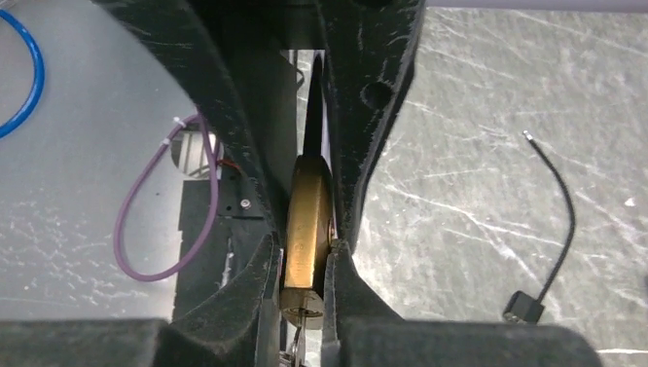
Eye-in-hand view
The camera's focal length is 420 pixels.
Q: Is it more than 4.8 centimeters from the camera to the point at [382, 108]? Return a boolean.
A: True
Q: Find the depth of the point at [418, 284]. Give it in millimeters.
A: The depth is 487 millimeters.
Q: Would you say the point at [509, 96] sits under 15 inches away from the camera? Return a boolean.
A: False
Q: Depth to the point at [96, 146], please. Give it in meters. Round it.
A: 0.54 meters or so.
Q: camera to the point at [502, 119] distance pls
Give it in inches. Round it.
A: I'd estimate 23 inches.
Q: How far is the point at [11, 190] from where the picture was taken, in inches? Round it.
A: It's 20 inches away.
